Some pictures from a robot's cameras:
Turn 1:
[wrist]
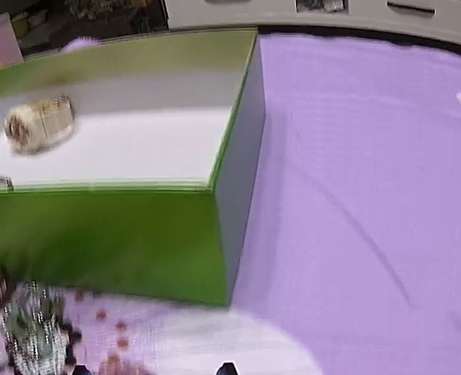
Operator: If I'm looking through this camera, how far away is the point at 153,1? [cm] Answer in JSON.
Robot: {"result_cm": 185.6}
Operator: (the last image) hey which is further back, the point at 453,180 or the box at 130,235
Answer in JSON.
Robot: {"result": "point at 453,180"}
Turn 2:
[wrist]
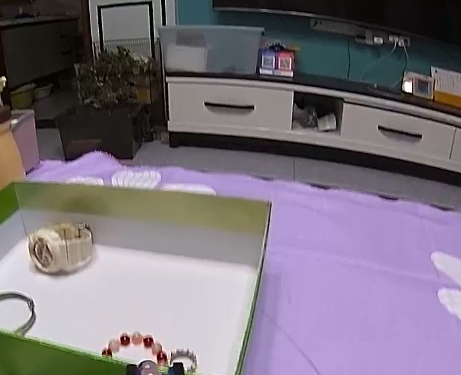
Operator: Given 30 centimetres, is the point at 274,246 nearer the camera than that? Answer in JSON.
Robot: {"result": false}
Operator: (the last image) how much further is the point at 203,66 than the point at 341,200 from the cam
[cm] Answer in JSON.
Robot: {"result_cm": 131.5}
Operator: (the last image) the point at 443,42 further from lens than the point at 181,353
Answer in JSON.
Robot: {"result": true}
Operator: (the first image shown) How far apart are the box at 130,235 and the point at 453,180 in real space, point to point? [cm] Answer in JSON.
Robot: {"result_cm": 23.0}
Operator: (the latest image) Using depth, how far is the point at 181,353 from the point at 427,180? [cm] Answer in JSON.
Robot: {"result_cm": 197.8}
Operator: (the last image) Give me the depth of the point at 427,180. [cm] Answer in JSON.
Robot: {"result_cm": 191.5}
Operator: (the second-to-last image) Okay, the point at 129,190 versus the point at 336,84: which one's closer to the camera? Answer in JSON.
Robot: {"result": "point at 129,190"}
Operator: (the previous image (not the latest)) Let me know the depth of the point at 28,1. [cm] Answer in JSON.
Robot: {"result_cm": 288.5}
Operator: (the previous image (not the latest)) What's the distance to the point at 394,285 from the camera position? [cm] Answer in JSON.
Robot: {"result_cm": 19.2}
